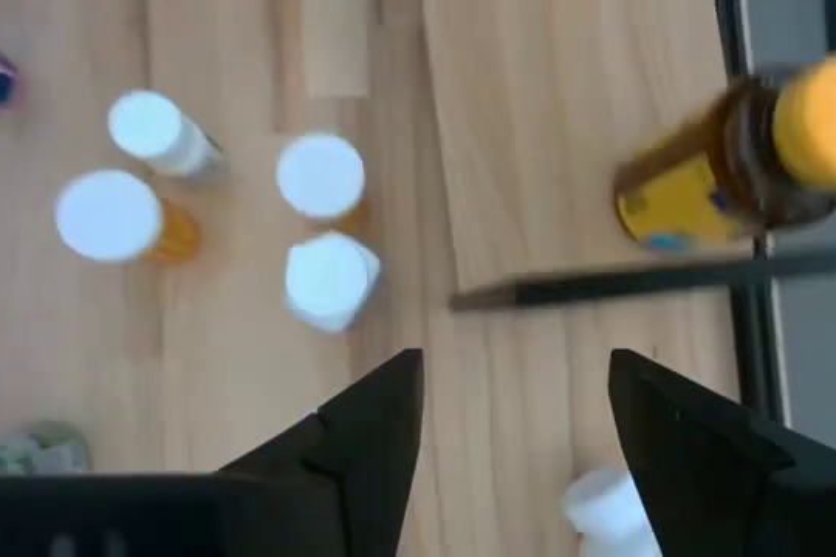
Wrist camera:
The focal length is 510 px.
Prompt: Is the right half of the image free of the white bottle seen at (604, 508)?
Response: no

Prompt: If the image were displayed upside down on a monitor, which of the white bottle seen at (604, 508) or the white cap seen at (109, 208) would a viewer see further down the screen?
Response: the white cap

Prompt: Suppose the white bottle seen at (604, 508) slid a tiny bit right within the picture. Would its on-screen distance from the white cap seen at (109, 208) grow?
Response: yes

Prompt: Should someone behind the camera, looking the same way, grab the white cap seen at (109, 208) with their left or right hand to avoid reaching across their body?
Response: left

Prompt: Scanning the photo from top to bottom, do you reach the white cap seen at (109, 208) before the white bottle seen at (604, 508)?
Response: yes

